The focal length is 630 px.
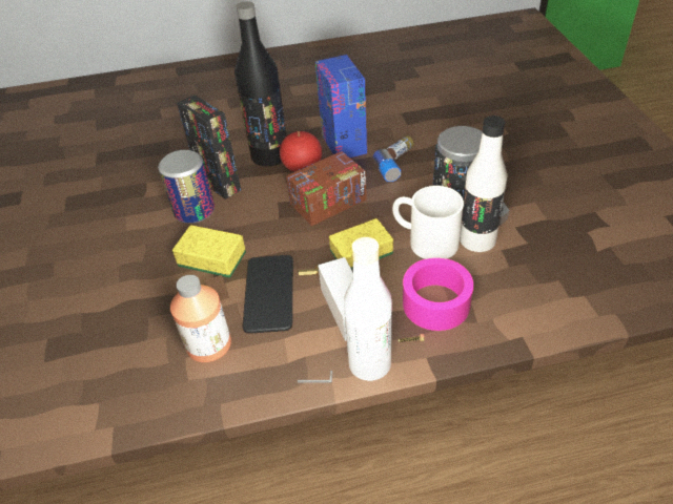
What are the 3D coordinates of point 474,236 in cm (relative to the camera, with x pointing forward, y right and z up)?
(100.2, 22.2, 2.5)

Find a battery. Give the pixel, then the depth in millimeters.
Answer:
(401, 147), 1198 millimeters

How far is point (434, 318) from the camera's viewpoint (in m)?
0.897

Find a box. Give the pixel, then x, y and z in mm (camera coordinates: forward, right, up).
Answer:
[326,187], at (1058, -17, 109)

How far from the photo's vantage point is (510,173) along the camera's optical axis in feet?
3.800

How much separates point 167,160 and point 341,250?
336mm

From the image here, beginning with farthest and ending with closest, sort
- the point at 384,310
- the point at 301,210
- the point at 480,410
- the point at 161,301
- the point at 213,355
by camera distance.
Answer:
the point at 480,410 > the point at 301,210 > the point at 161,301 > the point at 213,355 > the point at 384,310

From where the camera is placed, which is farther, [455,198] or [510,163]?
[510,163]

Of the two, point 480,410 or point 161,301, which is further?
point 480,410

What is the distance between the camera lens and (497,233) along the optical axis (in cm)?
104.9

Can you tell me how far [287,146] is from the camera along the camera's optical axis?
1.150 metres

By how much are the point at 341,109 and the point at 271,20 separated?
0.503 metres

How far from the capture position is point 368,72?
1443mm

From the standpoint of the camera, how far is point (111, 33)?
4.769 ft

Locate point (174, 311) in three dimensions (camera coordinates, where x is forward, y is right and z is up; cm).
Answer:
(84.6, -21.7, -7.9)

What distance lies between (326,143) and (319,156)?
0.336 ft

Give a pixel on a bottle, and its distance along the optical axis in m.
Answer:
[485, 190], 0.931 m

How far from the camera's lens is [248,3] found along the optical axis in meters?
1.033

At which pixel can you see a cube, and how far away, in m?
(218, 287), 0.967 m

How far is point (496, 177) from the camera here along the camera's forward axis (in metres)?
0.920

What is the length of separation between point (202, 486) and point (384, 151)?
3.042 ft
